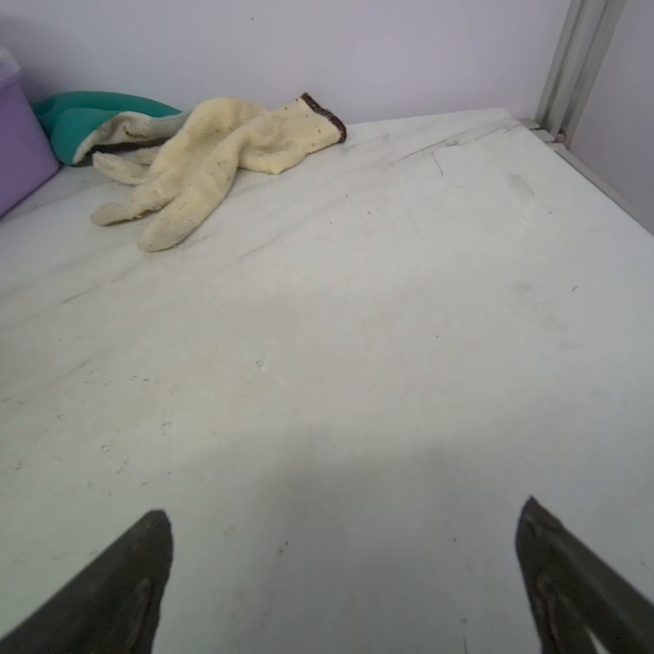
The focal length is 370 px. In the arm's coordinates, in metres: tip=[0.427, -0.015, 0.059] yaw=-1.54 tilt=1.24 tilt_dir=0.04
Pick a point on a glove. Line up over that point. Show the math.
Glove: at (197, 164)
Spot straight below the gripper: (343, 575)
Error right in the image ≈ -0.127 m
Error up in the image ≈ 0.283 m
Image right, in the arm's axes = (cos(yaw), sin(yaw)) = (cos(-1.54), sin(-1.54)) = (0.031, -1.000)
Image up, in the arm's axes = (-sin(yaw), cos(yaw)) = (1.000, 0.031)
Move = error right × image right + error up × image up = -0.127 × (0.031, -1.000) + 0.283 × (1.000, 0.031) = (0.279, 0.136) m
Target = tip + move = (0.427, -0.015) + (0.279, 0.136) = (0.706, 0.121) m
Length of the move = √(0.279² + 0.136²) = 0.310 m
Lined up already (within 0.02 m)? 0.310 ≥ 0.02, so no
